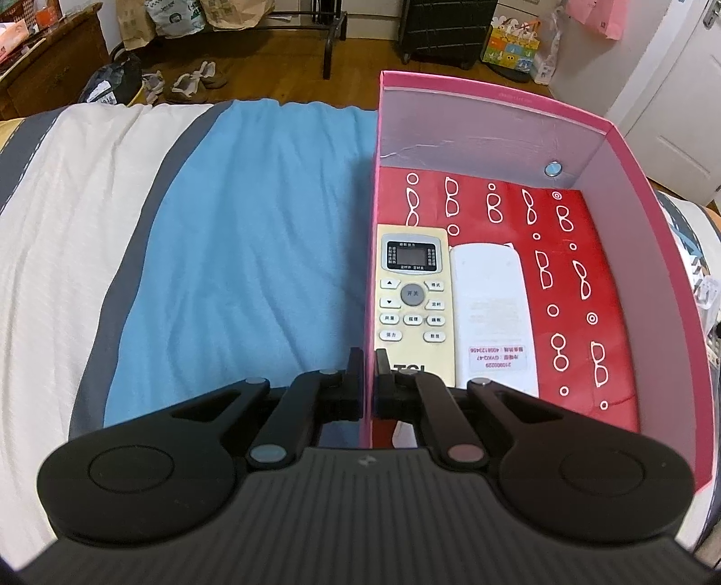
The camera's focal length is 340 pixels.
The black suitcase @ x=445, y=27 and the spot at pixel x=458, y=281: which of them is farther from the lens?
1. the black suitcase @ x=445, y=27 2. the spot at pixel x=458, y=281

1

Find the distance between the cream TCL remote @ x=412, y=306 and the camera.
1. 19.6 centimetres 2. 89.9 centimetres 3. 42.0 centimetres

1

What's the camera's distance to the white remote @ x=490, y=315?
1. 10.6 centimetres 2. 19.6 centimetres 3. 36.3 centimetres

2

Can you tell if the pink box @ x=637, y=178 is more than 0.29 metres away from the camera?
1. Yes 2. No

2

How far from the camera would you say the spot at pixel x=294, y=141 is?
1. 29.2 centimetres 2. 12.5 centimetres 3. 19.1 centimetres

1

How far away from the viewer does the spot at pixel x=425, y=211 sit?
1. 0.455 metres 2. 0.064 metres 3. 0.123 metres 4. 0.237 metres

4

